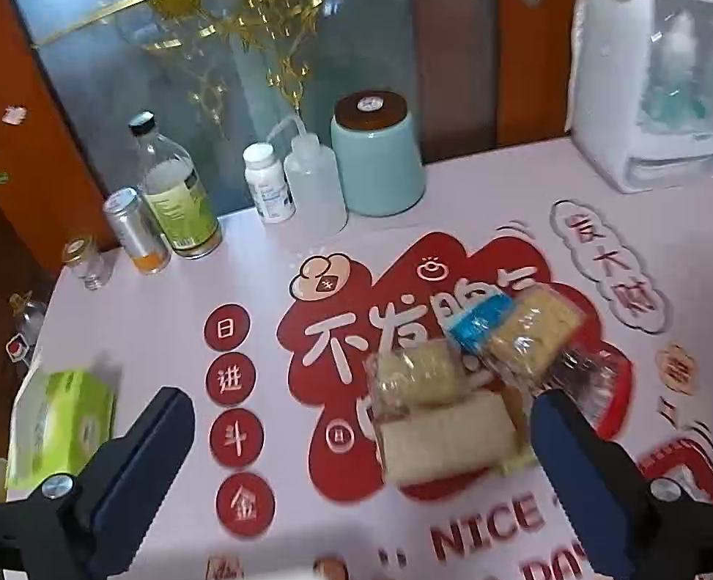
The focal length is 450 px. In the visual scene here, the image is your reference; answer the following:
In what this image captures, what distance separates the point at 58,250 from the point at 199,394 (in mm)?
400

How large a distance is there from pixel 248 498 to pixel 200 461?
0.204ft

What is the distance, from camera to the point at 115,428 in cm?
41.4

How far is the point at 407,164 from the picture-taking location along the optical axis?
1.703 feet

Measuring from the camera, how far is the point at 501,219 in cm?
53.3

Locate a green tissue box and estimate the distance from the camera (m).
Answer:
(66,420), 0.350 m

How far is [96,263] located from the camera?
54.5 centimetres

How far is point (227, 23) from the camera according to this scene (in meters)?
0.455

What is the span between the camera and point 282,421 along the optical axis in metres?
0.403

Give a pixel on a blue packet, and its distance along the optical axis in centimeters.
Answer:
(476, 321), 42.1 centimeters

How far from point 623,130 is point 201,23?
532 mm

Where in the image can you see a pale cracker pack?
[448,438]

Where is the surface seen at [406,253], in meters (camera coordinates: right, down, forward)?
(0.058, -0.042, 0.520)

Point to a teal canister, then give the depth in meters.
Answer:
(377, 160), 0.499 meters

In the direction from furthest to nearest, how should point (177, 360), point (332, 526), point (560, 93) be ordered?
point (560, 93), point (177, 360), point (332, 526)

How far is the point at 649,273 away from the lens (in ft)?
1.463

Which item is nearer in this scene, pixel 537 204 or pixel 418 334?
pixel 418 334

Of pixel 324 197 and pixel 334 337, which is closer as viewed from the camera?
pixel 334 337

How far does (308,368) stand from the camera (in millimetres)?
438

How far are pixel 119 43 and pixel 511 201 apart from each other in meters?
0.540

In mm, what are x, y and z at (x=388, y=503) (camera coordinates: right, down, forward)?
(26, 176, 342)
